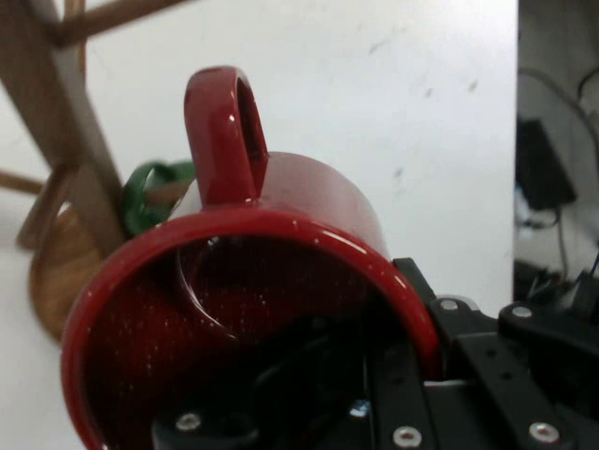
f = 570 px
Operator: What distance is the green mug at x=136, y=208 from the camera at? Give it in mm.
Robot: 307 millimetres
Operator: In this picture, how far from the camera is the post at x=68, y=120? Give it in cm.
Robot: 23 centimetres
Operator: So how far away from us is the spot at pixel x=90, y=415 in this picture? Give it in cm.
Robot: 15 centimetres
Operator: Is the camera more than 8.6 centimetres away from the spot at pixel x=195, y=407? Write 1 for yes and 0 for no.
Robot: 1
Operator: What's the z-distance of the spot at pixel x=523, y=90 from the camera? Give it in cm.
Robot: 119 centimetres
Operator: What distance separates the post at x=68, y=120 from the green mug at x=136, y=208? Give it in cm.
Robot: 8 centimetres
